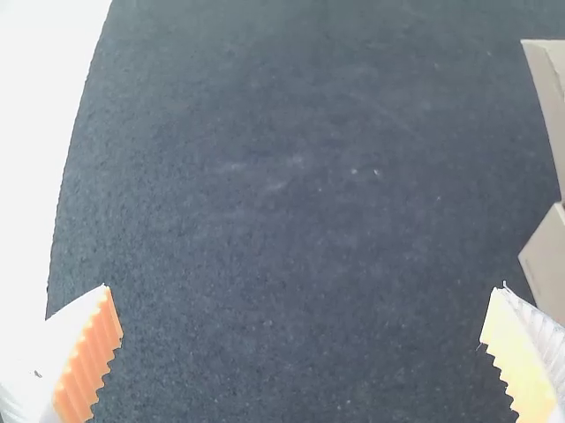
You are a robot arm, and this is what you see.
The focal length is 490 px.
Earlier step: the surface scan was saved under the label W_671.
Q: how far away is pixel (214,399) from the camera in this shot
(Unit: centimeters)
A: 33.2
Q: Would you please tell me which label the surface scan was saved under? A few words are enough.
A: W_671
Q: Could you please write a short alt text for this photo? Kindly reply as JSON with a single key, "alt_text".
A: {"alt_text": "Wrist-camera view of a dark speckled surface, with two ridged gripper fingers at the lower corners and a pale object at the right edge"}
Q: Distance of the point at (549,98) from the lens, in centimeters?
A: 29.5
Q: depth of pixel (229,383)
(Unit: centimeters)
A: 33.9
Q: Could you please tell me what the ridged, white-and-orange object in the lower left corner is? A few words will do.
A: A gripper finger
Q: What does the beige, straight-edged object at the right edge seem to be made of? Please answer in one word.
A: Cardboard
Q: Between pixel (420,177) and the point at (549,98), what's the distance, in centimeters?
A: 15.8
